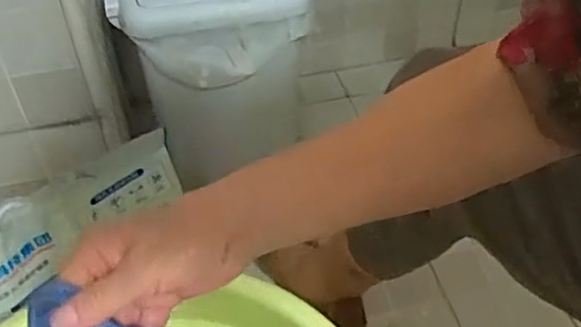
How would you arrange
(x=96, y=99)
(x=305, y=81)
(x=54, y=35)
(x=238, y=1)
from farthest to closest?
(x=305, y=81) > (x=238, y=1) > (x=96, y=99) > (x=54, y=35)

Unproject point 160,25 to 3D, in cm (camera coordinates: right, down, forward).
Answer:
(-16.3, -17.5, 81.4)

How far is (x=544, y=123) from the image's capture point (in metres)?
0.367

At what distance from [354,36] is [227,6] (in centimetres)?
46.3

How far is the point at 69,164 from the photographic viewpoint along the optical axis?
0.781 metres

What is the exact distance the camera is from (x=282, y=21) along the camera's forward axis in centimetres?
84.6

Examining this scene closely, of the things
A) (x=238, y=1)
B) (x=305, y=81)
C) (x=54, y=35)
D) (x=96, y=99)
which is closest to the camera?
(x=54, y=35)

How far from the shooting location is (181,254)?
369mm

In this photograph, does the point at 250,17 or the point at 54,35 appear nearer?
the point at 54,35

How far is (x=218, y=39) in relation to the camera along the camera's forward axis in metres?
0.849

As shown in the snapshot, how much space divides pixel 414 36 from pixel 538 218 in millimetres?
737

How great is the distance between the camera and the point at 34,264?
2.270ft

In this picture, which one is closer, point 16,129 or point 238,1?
point 16,129

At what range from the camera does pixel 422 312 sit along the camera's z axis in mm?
857

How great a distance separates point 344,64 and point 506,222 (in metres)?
0.709

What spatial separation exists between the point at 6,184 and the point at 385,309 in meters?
0.496

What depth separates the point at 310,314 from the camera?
533mm

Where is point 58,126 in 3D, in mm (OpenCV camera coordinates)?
(-265, -43, 744)

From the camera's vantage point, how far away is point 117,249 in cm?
36.9

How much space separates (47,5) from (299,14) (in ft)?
1.071

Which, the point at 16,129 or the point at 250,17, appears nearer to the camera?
the point at 16,129

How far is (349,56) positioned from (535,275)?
73.7 cm

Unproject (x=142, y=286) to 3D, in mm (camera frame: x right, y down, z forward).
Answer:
(-81, 67, 359)
